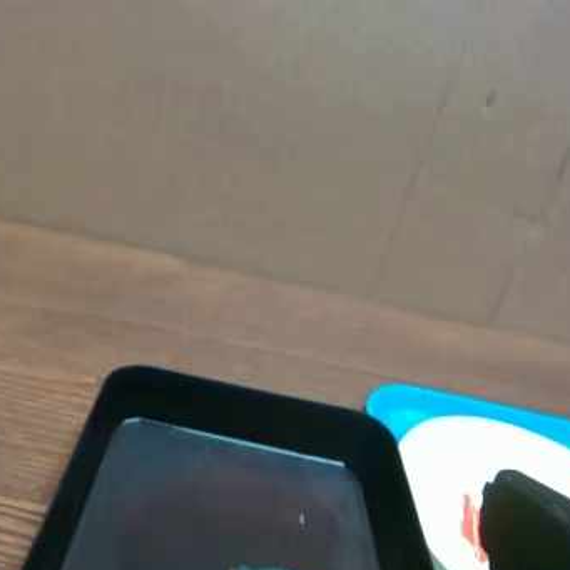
Is the black tray at (246, 477) left or right of the gripper, and by how much?
0.6in to the right
How far must the jaws travel forward to reach the level of the black tray at (246, 477)?
7.5in
